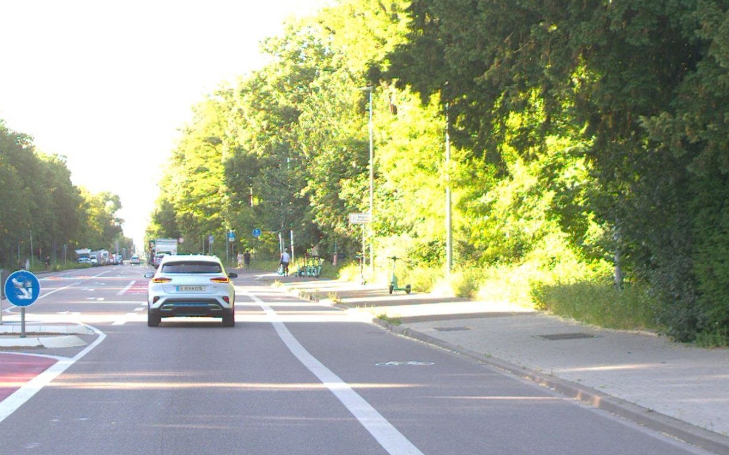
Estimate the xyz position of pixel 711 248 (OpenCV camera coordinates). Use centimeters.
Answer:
(472, 28, 2850)

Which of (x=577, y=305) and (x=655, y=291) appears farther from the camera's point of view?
(x=577, y=305)

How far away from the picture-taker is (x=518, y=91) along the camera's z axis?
28494 mm

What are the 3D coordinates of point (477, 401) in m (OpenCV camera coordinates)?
(1.12, 1.71, 20.55)

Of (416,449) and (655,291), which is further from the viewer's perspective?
(655,291)

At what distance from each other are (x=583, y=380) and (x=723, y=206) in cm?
642

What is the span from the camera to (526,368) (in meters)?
25.8

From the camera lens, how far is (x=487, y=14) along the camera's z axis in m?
26.3

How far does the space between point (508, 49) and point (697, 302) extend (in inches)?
185

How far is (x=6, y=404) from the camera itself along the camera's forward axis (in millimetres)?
20372

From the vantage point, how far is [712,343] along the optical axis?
27.8 m

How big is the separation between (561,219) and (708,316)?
19930mm

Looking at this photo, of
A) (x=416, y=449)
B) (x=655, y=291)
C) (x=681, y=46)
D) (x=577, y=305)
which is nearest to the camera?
(x=416, y=449)

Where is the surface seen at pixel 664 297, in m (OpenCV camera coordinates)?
(4.95, 1.15, 34.49)

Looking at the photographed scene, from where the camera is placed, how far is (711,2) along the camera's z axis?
24628mm

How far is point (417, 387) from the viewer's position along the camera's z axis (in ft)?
73.2

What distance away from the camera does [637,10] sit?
957 inches

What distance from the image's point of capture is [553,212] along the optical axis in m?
48.3

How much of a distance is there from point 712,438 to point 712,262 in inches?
473

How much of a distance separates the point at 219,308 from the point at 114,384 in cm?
1861

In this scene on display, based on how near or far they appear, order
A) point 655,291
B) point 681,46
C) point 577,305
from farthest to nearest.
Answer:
point 577,305 → point 655,291 → point 681,46

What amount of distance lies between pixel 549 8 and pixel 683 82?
2.80m
